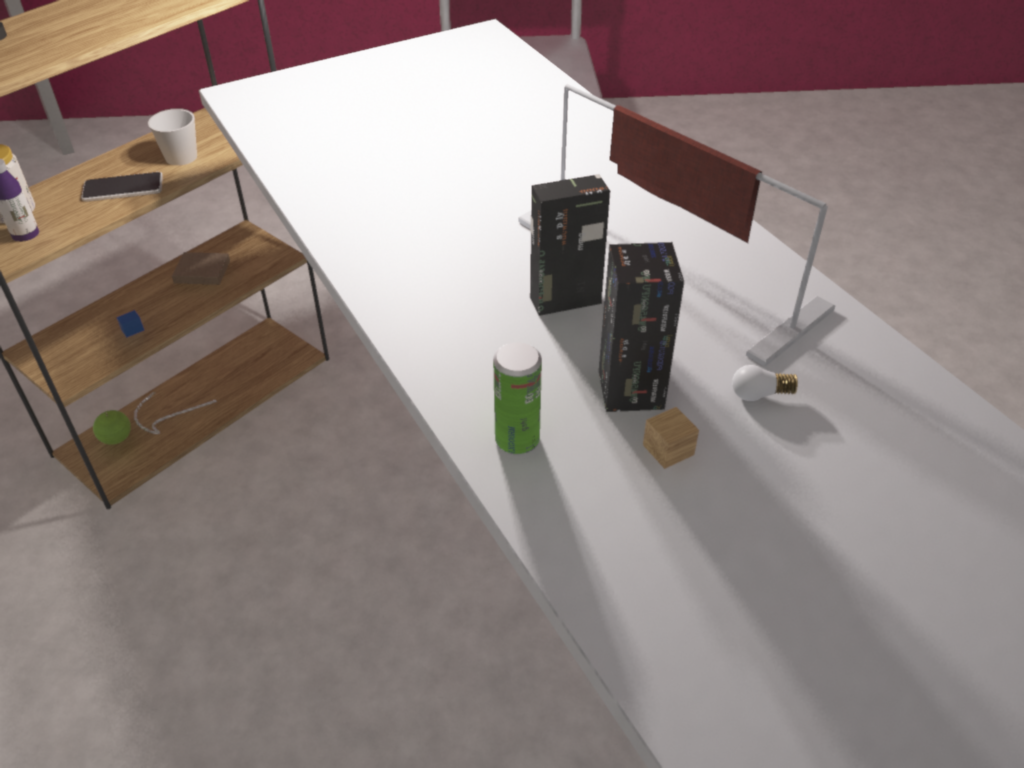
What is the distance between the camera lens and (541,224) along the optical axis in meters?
1.19

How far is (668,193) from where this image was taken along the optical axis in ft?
4.32

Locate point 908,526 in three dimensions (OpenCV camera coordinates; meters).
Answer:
(0.430, 0.154, 1.040)

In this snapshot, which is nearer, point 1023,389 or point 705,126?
point 1023,389

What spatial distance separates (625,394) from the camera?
114.4 cm

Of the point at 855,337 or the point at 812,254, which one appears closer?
the point at 812,254

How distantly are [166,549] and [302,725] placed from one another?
1.758 ft

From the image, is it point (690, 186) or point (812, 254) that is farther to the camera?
point (690, 186)

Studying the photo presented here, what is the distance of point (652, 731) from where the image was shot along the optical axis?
87.4 centimetres

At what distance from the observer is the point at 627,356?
110.1cm

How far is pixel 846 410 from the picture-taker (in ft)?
3.82

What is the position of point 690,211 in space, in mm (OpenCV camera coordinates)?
(243, -234, 1304)

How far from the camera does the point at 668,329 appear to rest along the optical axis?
1.08 meters

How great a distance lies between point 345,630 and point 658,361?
3.595 feet

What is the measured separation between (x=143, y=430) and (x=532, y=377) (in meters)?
1.57

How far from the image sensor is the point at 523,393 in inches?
41.03

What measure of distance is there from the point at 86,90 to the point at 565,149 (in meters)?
2.58
